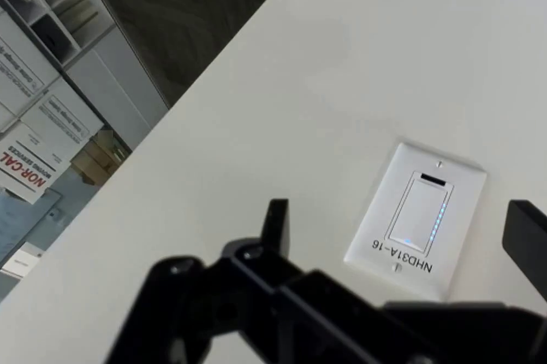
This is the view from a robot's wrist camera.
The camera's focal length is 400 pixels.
Prompt: Find the true width of the switch @ column 417, row 218.
Response: Approx. 3.4 cm.

Prompt: From where this photo was taken, how far away is the switch @ column 417, row 218?
Response: Approx. 31.2 cm.

